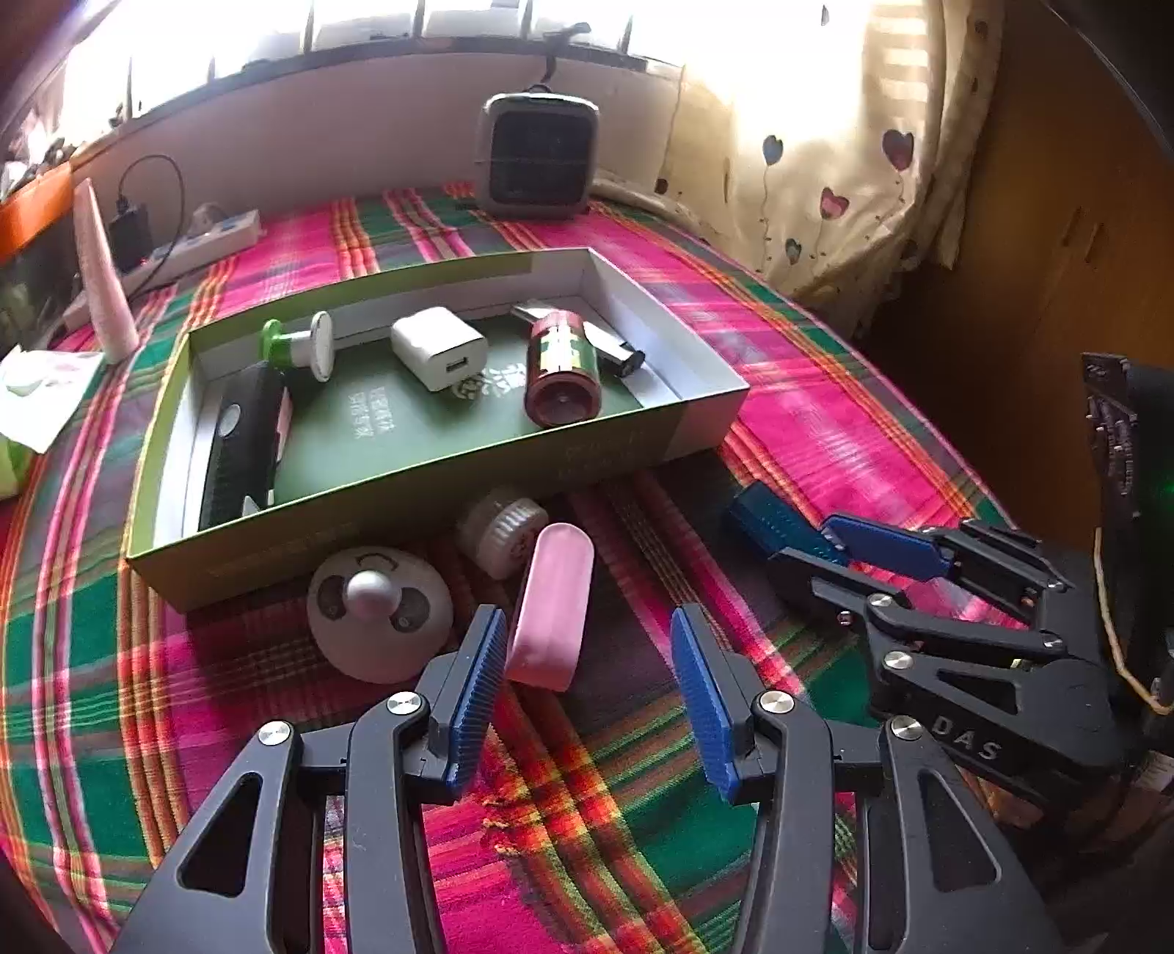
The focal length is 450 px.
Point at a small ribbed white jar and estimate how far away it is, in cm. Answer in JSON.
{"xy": [503, 525], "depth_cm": 13.2}
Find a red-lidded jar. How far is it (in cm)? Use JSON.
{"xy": [562, 368], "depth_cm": 16.8}
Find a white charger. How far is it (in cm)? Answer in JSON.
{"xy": [439, 347], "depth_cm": 18.3}
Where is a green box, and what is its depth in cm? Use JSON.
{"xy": [412, 507], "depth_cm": 13.3}
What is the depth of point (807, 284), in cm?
50.7
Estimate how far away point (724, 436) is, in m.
0.199
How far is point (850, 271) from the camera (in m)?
0.488
